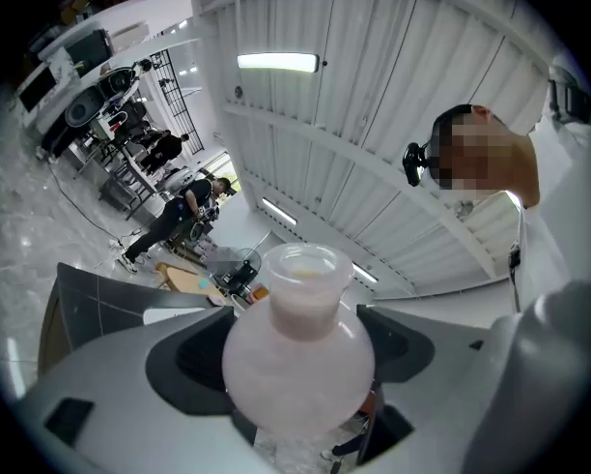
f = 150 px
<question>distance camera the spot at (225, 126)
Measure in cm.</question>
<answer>256.8 cm.</answer>
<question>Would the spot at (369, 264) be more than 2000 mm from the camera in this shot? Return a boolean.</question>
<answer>True</answer>
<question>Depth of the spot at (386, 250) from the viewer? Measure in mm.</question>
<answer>2675 mm.</answer>
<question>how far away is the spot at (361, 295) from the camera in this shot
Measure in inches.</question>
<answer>183.3 in.</answer>
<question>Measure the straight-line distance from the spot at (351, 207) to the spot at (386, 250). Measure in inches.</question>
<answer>45.8 in.</answer>
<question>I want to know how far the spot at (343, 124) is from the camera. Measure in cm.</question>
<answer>148.2 cm.</answer>
